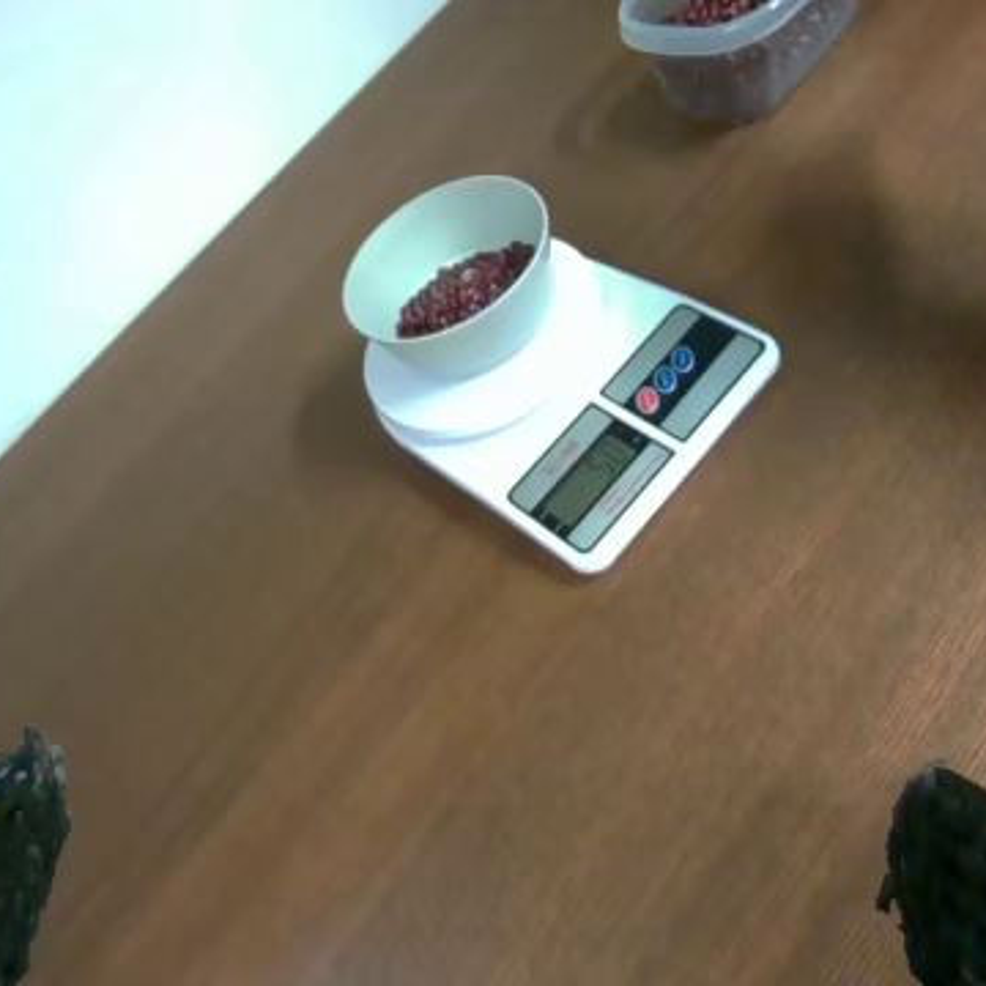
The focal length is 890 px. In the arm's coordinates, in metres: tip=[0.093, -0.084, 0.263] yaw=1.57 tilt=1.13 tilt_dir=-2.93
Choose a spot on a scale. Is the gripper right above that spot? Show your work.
Scale: pixel (573, 434)
Going straight down, the gripper lands: below the image
Gap right in the image ≈ -0.065 m
Gap up in the image ≈ 0.264 m
Image right, in the arm's axes = (cos(yaw), sin(yaw)) = (cos(1.57), sin(1.57)) = (0.001, 1.000)
Image up, in the arm's axes = (-sin(yaw), cos(yaw)) = (-1.000, 0.001)
Move = gap right × image right + gap up × image up = -0.065 × (0.001, 1.000) + 0.264 × (-1.000, 0.001) = (-0.264, -0.065) m
Target = tip + move = (0.093, -0.084) + (-0.264, -0.065) = (-0.171, -0.149) m
Distance to move = √((-0.264)² + (-0.065)²) = 0.272 m
Lined up (within 0.02 m)? 0.272 ≥ 0.02, so no
